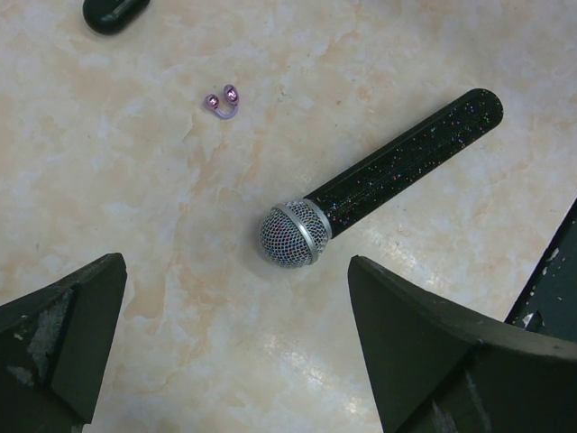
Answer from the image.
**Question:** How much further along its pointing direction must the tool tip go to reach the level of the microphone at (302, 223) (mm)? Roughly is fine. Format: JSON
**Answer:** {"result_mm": 92}

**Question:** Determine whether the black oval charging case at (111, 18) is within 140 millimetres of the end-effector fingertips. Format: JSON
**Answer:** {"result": false}

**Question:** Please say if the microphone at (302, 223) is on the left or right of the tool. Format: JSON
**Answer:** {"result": "right"}

